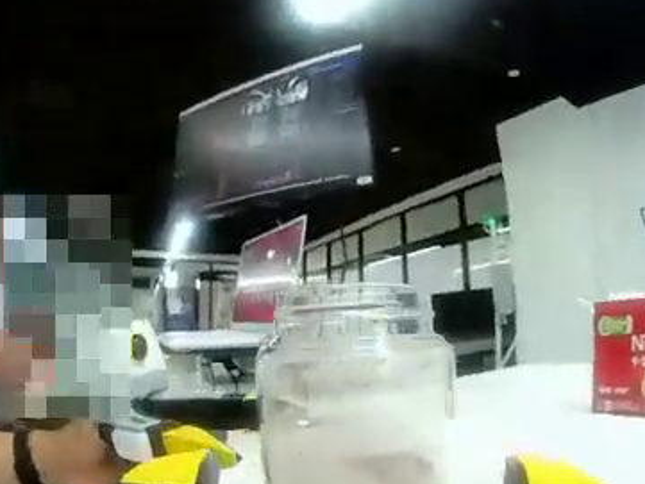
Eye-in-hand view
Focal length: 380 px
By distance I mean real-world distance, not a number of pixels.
* **the spot at pixel column 63, row 129 / the spot at pixel column 545, row 40 distance:** 3.9 m
* **which nearer the spot at pixel column 474, row 161 vs the spot at pixel column 338, row 9:** The spot at pixel column 338, row 9
* **camera-to-spot at pixel column 63, row 129 distance:** 2.8 m
* **the spot at pixel column 545, row 40 observed depth:** 1.9 m
* **nearest to cam (the spot at pixel column 585, row 295|the spot at pixel column 526, row 315):** The spot at pixel column 585, row 295
